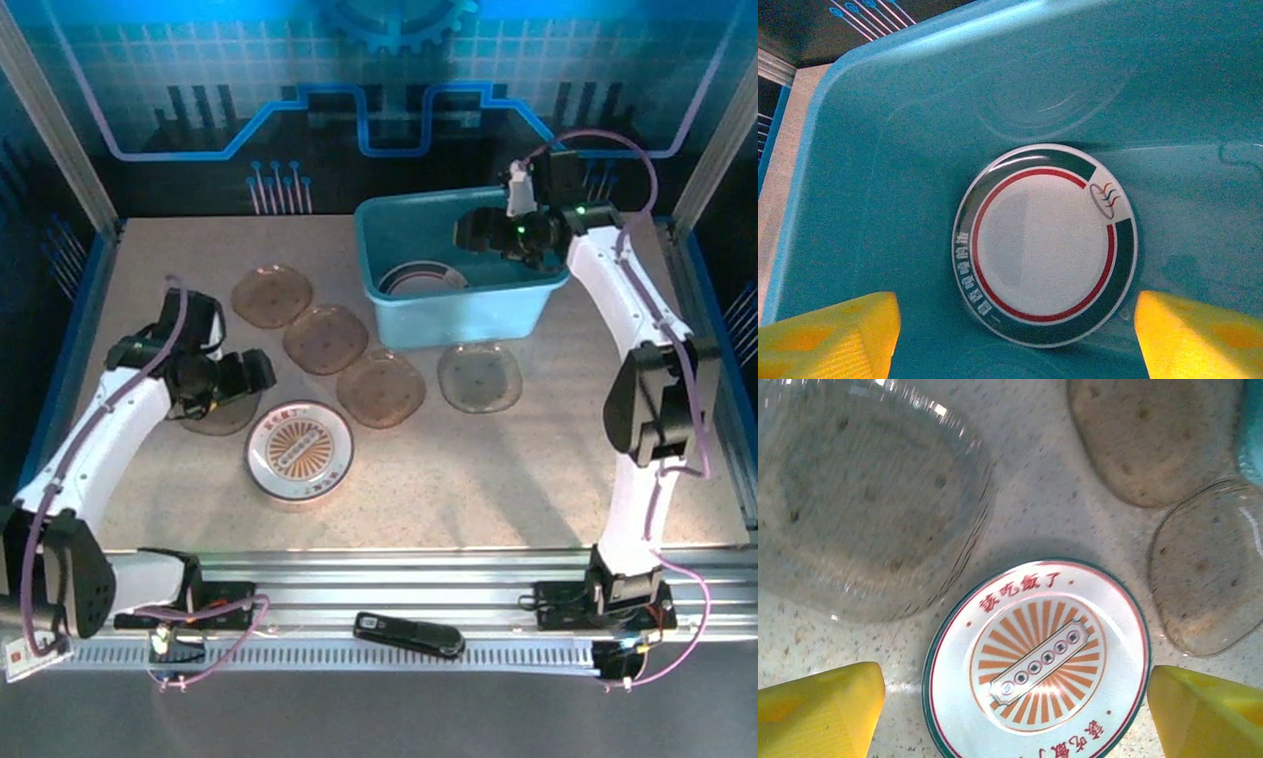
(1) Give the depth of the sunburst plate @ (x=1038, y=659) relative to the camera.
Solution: 24.1cm
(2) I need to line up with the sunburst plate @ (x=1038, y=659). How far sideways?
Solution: Right: 1.9cm
